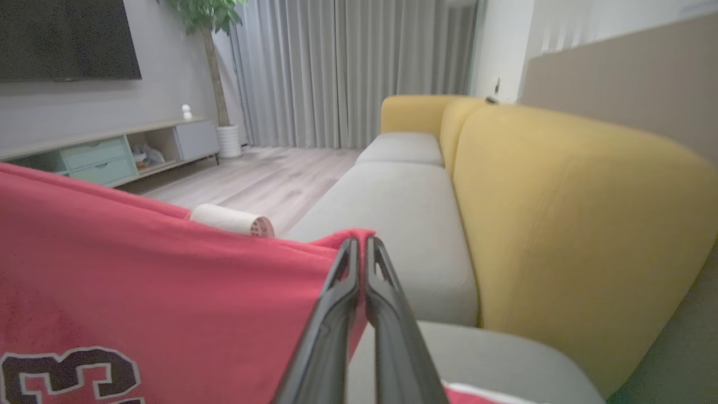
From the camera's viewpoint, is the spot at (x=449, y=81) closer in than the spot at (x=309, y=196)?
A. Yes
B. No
B
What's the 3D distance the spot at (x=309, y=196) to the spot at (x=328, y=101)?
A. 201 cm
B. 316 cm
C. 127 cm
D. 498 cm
A
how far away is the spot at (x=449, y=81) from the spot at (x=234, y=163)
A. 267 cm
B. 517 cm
A
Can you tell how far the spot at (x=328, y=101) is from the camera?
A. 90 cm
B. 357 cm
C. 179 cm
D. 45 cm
B
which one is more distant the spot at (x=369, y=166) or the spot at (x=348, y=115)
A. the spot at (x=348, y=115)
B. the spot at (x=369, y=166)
A
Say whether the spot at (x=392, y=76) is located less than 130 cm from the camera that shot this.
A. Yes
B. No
B
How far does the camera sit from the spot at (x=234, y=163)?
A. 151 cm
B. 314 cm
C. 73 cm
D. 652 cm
B
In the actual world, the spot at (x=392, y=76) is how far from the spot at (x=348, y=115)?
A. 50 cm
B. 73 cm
B
